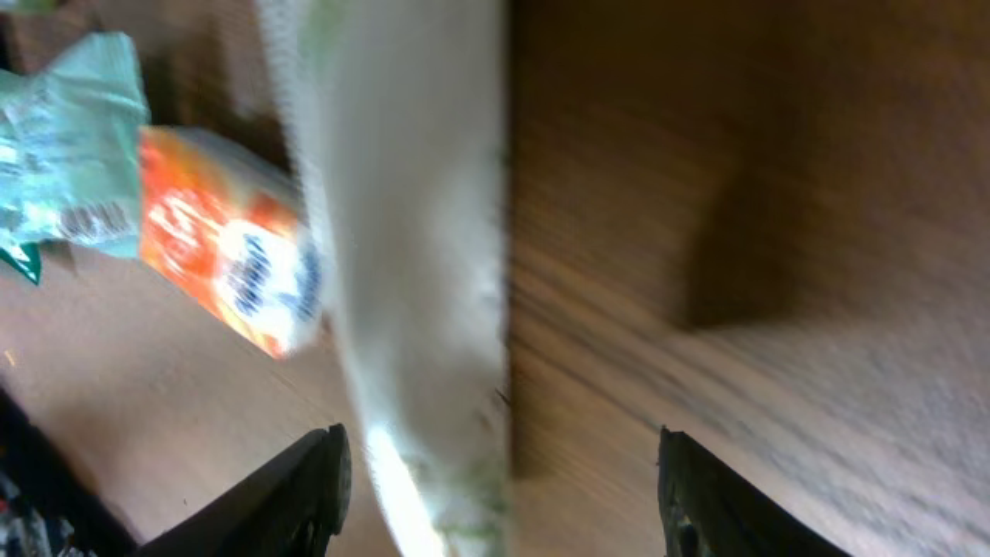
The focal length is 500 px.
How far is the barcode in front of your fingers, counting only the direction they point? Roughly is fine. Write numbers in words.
Ten centimetres

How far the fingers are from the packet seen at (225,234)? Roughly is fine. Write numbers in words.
Eleven centimetres

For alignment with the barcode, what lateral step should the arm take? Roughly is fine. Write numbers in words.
Fourteen centimetres to the left

